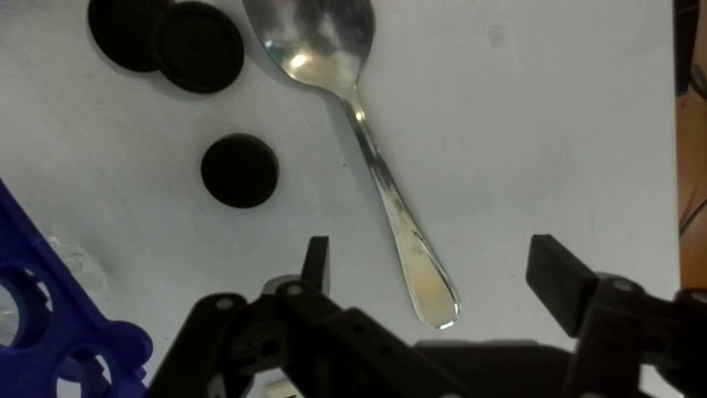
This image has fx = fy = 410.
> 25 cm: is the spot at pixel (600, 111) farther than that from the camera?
No.
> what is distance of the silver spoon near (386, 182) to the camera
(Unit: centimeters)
17.5 cm, roughly.
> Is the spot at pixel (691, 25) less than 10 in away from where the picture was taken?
Yes.
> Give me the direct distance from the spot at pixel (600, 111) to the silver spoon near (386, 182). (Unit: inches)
I'd say 3.6 in.
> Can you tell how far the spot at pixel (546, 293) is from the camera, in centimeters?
14.9 cm from the camera.
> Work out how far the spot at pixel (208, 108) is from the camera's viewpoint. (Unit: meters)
0.162 m or so.
